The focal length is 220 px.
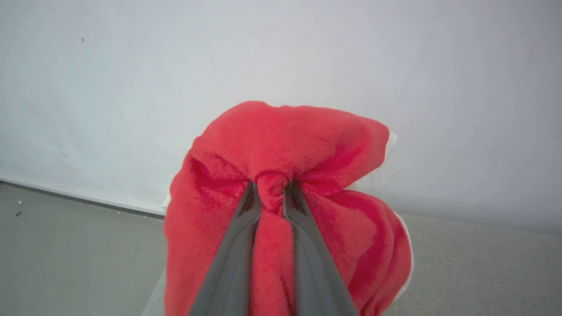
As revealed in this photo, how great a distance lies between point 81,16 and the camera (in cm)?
33.3

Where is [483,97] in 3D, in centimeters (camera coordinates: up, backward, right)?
(7.2, -27.4, 26.9)

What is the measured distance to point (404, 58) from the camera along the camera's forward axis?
0.888 feet

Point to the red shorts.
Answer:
(281, 144)

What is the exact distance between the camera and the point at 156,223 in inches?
29.05

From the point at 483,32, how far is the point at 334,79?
0.17 metres

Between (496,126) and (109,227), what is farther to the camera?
(109,227)

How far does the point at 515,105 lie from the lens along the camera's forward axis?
269mm

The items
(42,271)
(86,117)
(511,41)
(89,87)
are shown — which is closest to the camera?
(511,41)

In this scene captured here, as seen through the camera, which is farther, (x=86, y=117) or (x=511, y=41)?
(x=86, y=117)

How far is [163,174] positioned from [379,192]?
0.56 metres

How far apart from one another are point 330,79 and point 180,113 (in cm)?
29.8

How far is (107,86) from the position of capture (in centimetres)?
42.6

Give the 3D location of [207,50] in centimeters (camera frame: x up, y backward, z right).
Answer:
(15.4, -32.8, -10.8)

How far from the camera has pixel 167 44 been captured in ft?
1.10

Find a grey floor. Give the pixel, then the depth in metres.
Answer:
[66,245], 0.685 metres

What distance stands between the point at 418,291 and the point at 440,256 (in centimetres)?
7.4

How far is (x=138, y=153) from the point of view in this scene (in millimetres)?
570

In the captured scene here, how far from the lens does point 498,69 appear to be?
24.9 centimetres
